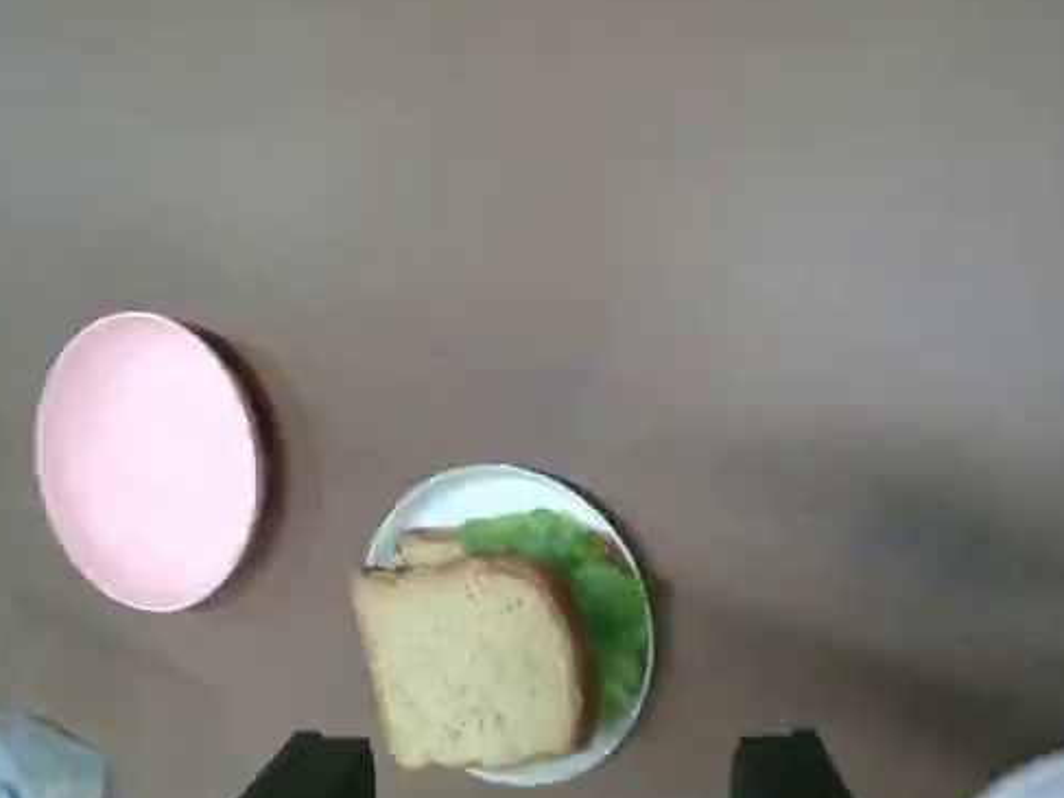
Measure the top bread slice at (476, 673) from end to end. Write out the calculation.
Actual size ≈ 10.8 cm
Edge pixels: (459, 558), (491, 765)
Size in pixels = √((491 − 459)² + (765 − 558)²) = 209 px
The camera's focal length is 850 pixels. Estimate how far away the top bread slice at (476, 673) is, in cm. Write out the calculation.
Distance from the camera = focal length × actual size ÷ size in pixels = 850 × 10.8 ÷ 209 = 43.9 cm
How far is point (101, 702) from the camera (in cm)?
63.8
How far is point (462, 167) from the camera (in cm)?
47.9
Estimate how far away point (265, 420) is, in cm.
55.0
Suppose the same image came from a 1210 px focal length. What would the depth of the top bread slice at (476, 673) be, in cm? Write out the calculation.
Distance from the camera = focal length × actual size ÷ size in pixels = 1210 × 10.8 ÷ 209 = 62.5 cm
